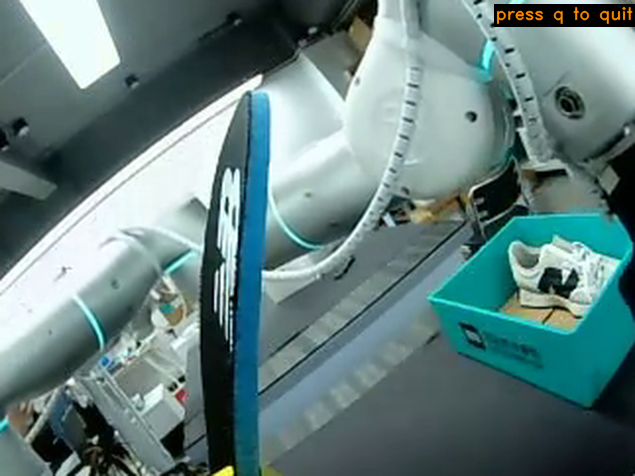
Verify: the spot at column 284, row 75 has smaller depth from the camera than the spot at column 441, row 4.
No.
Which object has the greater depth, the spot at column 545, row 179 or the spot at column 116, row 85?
The spot at column 116, row 85.
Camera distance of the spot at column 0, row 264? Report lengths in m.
3.87 m.
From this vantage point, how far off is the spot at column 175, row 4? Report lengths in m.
3.55 m.
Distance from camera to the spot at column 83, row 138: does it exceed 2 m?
Yes.
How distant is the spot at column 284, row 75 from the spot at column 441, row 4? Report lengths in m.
5.10 m.
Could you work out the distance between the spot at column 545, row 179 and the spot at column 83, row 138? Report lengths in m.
4.91 m.
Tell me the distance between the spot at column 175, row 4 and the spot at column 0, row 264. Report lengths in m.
3.57 m.
